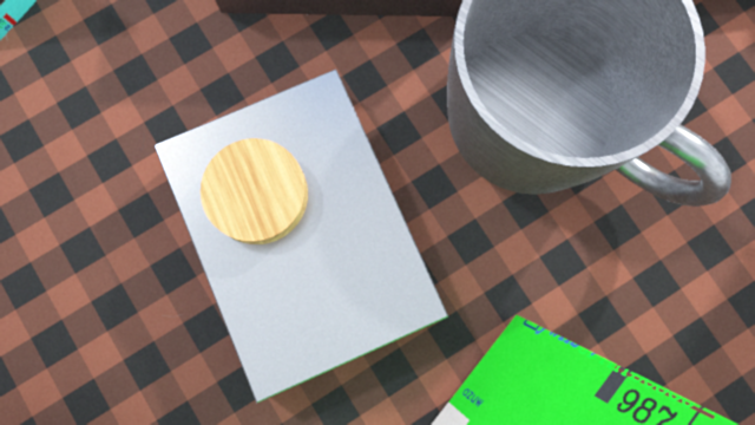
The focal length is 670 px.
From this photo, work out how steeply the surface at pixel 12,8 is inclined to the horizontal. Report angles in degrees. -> 90 degrees
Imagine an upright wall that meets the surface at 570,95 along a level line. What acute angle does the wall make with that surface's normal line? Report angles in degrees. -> 0 degrees
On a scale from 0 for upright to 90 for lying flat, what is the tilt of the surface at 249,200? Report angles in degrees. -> 90 degrees
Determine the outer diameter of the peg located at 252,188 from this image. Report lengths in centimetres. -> 4.0 centimeters
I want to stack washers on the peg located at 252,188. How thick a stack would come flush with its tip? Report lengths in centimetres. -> 1.1 centimeters
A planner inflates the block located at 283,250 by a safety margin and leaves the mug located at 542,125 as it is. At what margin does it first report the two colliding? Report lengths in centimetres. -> 3.4 centimeters
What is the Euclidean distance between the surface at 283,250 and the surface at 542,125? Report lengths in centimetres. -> 12.7 centimeters
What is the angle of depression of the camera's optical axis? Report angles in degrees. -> 80 degrees
